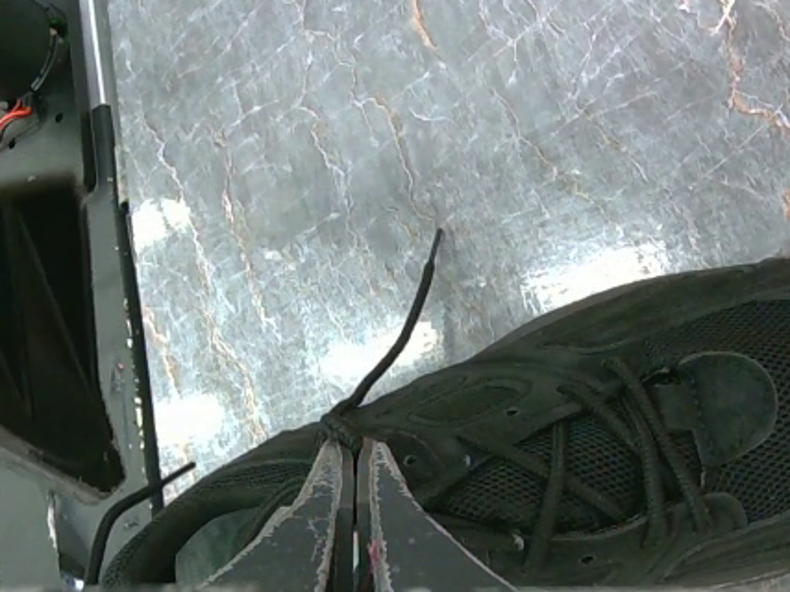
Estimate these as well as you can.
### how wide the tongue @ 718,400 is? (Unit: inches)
Close to 1.1 in.

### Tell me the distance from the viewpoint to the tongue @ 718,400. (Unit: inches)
Estimated at 7.3 in.

